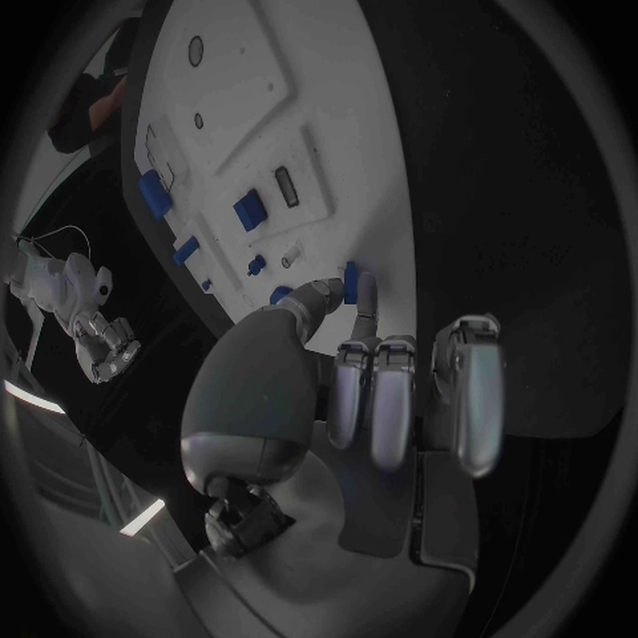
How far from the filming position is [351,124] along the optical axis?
0.076m

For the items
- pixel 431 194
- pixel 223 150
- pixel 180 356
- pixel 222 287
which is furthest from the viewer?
pixel 180 356

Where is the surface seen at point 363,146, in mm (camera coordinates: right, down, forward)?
(23, -78, 82)

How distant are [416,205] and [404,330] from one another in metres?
0.090

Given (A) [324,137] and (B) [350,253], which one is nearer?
(A) [324,137]

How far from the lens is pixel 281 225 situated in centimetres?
13.6

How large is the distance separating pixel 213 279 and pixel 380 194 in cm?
27.1

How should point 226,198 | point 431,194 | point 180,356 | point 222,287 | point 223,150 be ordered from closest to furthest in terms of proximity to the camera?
1. point 431,194
2. point 223,150
3. point 226,198
4. point 222,287
5. point 180,356

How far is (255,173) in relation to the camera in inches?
4.40

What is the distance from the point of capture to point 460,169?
6.7 cm

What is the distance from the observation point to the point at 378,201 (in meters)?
0.099

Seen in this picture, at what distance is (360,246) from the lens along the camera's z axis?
125mm

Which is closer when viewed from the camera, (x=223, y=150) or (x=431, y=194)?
(x=431, y=194)

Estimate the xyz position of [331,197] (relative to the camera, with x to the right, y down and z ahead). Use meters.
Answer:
(0.006, -0.067, 0.111)

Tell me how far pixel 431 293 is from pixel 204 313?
2.035ft

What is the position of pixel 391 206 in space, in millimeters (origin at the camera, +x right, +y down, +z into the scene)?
(42, -56, 97)

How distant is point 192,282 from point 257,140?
422mm

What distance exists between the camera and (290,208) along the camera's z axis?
0.120 meters

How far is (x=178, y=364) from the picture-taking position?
35.90 inches

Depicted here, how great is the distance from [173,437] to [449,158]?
153.3 cm

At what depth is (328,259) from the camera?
14.8 centimetres

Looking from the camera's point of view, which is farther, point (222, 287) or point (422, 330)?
point (222, 287)
